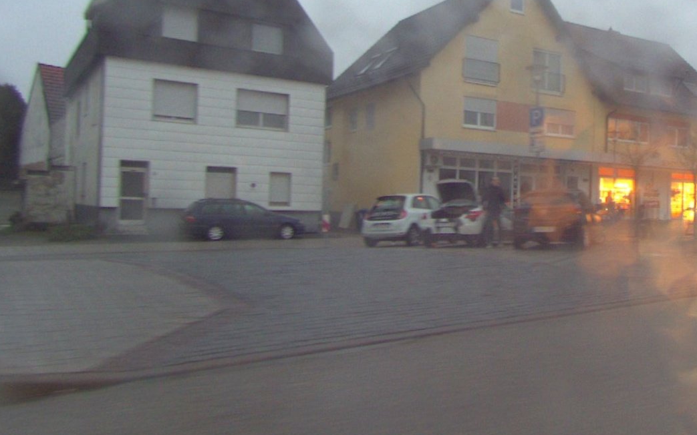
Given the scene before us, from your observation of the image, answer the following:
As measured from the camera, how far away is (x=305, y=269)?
31.1 feet

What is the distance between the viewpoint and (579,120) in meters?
33.5

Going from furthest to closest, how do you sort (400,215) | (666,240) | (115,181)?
(115,181)
(400,215)
(666,240)

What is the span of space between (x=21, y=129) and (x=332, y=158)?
25.2 meters

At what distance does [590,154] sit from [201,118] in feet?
61.8

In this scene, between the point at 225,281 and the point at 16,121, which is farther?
the point at 16,121

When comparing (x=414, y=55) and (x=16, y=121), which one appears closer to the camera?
(x=414, y=55)

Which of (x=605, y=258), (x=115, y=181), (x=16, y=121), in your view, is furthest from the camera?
(x=16, y=121)

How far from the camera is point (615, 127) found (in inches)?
1372

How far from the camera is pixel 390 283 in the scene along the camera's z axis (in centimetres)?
859

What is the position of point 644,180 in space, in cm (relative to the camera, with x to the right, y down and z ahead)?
(1695, -201, 3566)

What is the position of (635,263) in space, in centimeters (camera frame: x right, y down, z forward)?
(486, 77, 1063)

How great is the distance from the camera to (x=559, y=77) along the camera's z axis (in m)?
32.9

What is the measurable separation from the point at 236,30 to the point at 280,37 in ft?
6.32

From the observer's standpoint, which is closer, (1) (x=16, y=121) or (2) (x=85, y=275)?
(2) (x=85, y=275)

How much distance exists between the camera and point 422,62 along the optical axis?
97.0ft

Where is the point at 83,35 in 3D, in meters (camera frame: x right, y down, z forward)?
(-10.59, -7.14, 28.62)

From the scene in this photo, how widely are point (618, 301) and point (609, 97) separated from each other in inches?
1140

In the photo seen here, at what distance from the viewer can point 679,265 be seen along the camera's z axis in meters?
10.7

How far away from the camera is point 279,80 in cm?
2832

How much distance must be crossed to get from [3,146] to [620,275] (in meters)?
49.4

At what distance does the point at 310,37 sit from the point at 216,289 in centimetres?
2219

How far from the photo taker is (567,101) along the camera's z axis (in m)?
33.1
